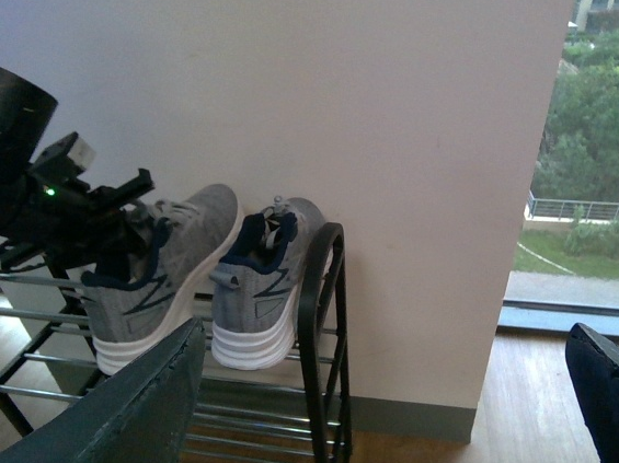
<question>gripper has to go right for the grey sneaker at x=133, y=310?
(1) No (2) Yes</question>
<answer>(1)</answer>
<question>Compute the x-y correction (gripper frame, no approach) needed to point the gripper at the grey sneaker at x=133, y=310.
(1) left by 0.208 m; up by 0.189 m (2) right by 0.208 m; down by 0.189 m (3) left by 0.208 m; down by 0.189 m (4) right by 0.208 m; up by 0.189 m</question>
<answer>(3)</answer>
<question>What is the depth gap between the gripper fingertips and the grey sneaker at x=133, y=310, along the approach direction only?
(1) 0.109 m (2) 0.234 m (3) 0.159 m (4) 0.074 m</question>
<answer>(2)</answer>
